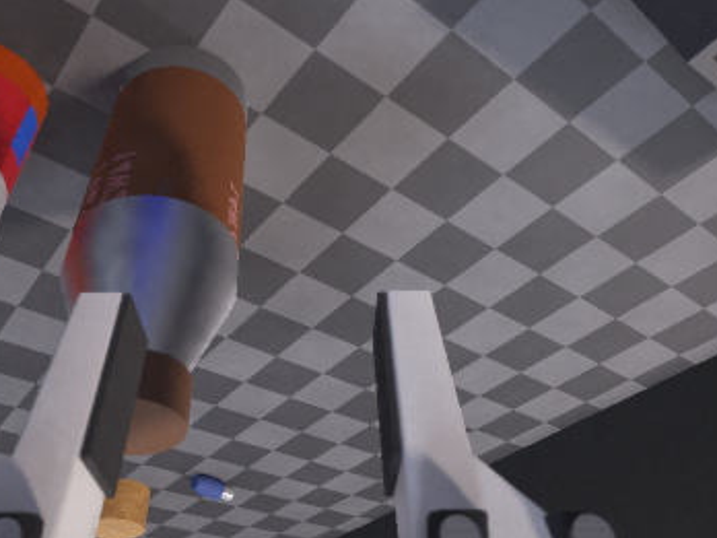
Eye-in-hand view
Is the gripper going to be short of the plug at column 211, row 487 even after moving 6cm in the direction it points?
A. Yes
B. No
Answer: A. Yes
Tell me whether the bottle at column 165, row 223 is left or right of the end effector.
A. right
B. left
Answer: B. left
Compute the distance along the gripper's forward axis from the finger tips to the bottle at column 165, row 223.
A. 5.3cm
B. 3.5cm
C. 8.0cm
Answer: A. 5.3cm
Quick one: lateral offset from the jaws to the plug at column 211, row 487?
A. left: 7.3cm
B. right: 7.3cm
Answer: A. left: 7.3cm
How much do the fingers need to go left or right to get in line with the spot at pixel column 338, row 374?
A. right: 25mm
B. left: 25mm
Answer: A. right: 25mm
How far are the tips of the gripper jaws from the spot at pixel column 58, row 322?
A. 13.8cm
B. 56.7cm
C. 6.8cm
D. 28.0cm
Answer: D. 28.0cm
